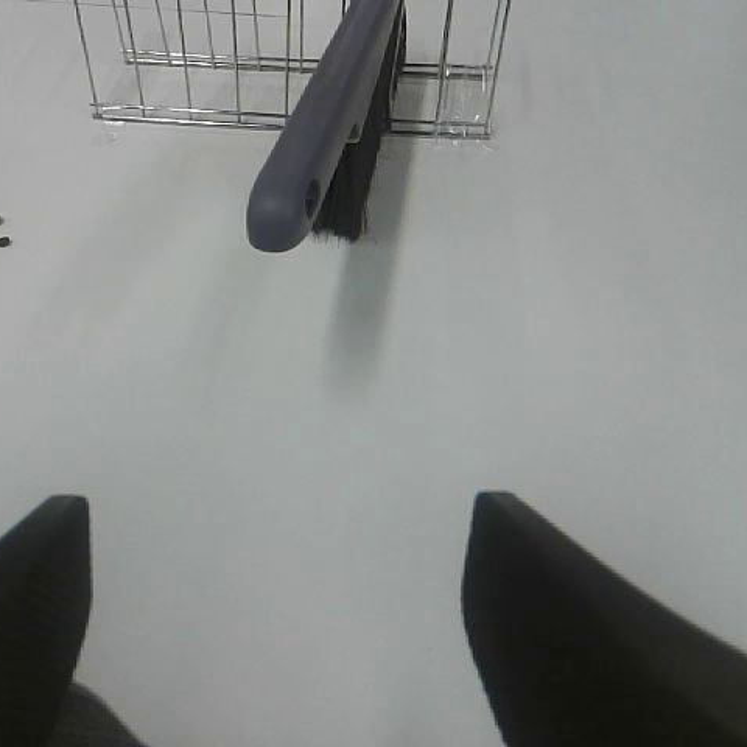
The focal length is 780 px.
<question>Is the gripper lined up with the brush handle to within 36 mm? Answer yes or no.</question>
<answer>no</answer>
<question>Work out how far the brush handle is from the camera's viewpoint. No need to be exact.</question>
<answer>~369 mm</answer>
